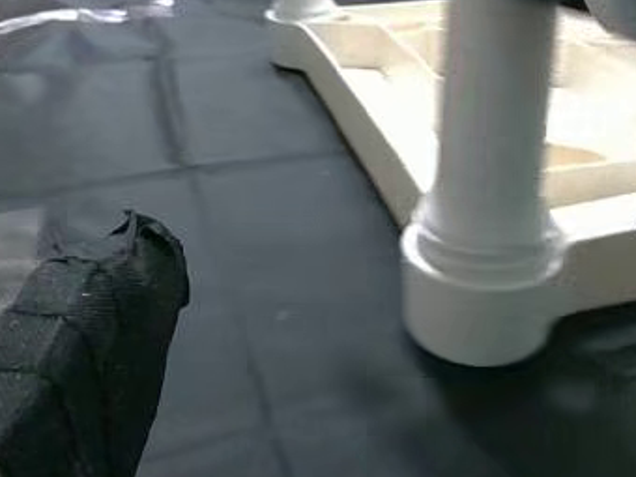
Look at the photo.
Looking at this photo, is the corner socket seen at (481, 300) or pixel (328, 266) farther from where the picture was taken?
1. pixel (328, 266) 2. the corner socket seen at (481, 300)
1
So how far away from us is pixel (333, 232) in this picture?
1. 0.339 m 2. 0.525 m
1
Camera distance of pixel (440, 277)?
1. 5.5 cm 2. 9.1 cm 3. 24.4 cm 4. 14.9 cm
3
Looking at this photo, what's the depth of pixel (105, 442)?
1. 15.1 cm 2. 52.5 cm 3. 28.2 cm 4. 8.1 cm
4
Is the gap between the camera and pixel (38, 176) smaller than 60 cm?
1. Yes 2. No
1
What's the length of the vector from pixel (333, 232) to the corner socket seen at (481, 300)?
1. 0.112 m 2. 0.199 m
1
